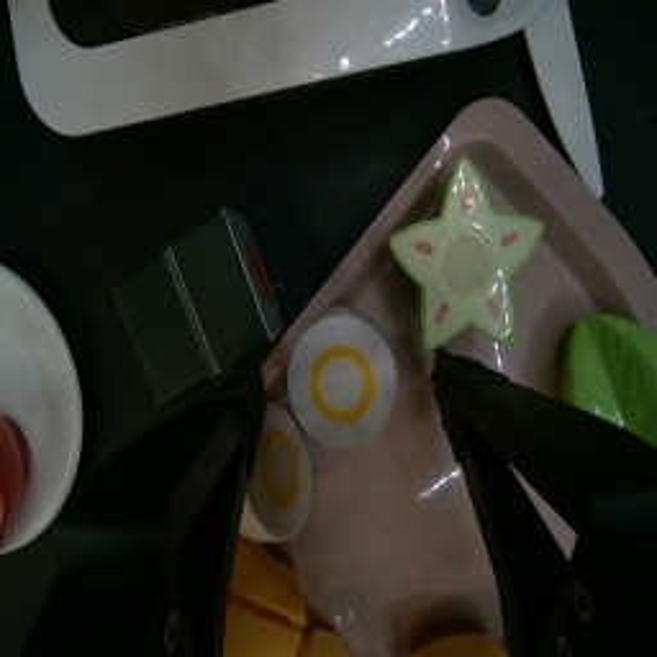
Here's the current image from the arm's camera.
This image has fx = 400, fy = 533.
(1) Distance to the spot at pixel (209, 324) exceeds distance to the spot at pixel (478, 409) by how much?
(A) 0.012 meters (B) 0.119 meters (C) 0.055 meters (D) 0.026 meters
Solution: (D) 0.026 meters
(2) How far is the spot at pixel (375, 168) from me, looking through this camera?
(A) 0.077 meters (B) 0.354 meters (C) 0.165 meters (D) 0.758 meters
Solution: (C) 0.165 meters
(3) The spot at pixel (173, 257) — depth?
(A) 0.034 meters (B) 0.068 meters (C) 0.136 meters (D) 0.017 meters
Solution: (C) 0.136 meters
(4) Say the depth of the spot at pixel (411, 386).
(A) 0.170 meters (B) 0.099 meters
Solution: (A) 0.170 meters
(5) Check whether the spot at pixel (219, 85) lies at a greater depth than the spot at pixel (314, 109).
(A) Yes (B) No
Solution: (B) No
